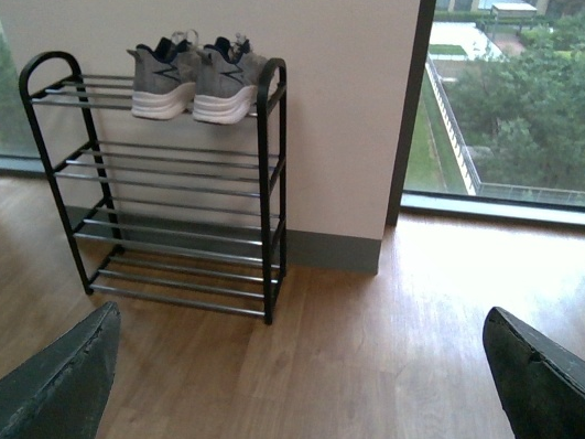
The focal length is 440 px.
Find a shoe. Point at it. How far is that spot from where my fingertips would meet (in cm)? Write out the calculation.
Where the fingertips would meet: at (301, 317), depth: about 10.0 cm
Shoe: at (230, 70), depth: about 69.2 cm
Forward = object depth - fingertip depth = 69.2 - 10.0 = 59.2 cm
Right of the fingertips: about -6.5 cm
Down from the fingertips: about -25.8 cm
Total distance = sqrt(forward^2 + right^2 + down^2) = sqrt(59.2^2 + (-6.5)^2 + (-25.8)^2) = 64.9 cm
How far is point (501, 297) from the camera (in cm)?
104.5
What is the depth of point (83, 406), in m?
0.083
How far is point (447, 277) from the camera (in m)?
1.112
